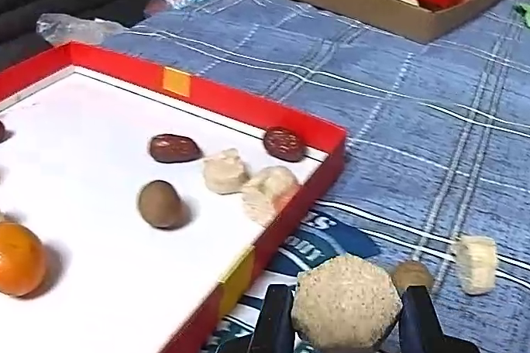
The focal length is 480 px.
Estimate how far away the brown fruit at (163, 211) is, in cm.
24.0
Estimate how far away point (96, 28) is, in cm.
86.7
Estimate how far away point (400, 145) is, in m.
0.331
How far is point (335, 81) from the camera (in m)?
0.397
